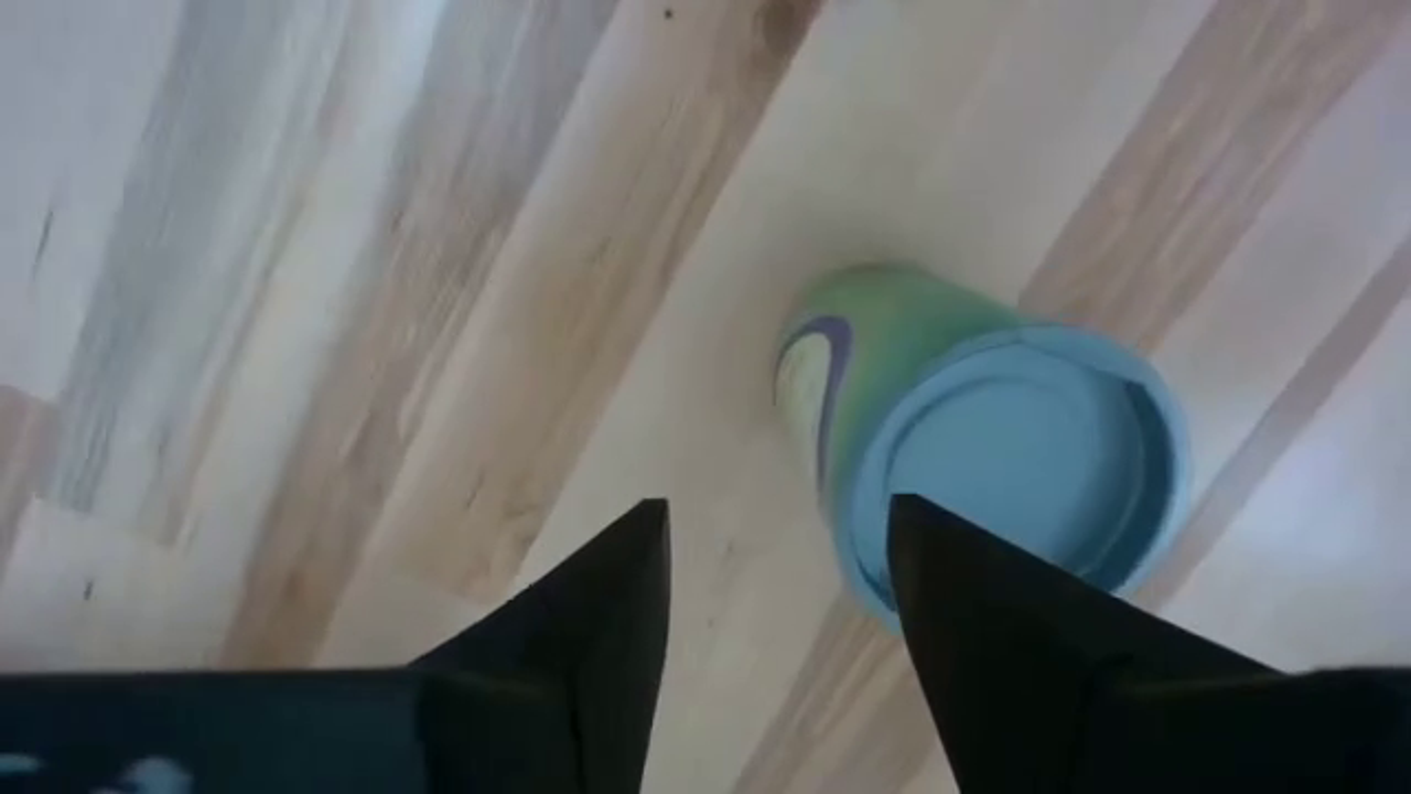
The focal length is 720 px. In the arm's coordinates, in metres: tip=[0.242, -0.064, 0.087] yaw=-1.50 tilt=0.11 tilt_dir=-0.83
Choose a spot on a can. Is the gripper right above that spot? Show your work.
Can: at (966, 404)
Where the gripper would land: (719, 378)
Offset right in the picture ~ 0.037 m
Offset up in the picture ~ 0.013 m (measured parallel to the ground, though from here the point appears below the landing spot)
Picture right, in the arm's axes = (cos(yaw), sin(yaw)) = (cos(-1.50), sin(-1.50)) = (0.071, -0.997)
Picture up, in the arm's axes = (-sin(yaw), cos(yaw)) = (0.997, 0.071)
Move = offset right * picture right + offset up * picture up = 0.037 * (0.071, -0.997) + 0.013 * (0.997, 0.071) = (0.016, -0.036) m
New position = tip + move = (0.242, -0.064) + (0.016, -0.036) = (0.258, -0.100) m
Distance to move = sqrt(0.016**2 + (-0.036)**2) = 0.039 m
Lined up (within 0.02 m)? 0.039 >= 0.02, so no
